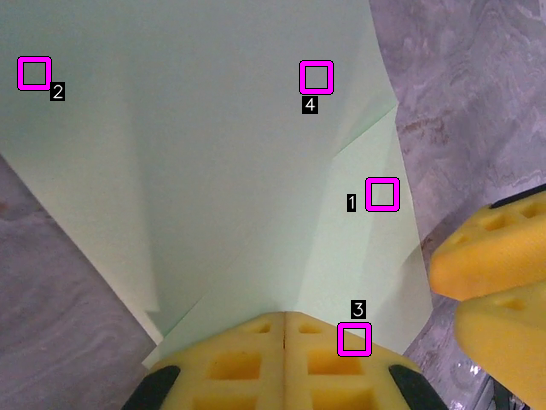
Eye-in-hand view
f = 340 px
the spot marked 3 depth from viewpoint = 7.3 cm
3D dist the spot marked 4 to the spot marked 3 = 6.5 cm
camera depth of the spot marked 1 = 11.7 cm
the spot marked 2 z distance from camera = 5.1 cm
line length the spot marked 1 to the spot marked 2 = 10.0 cm
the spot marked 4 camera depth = 8.9 cm
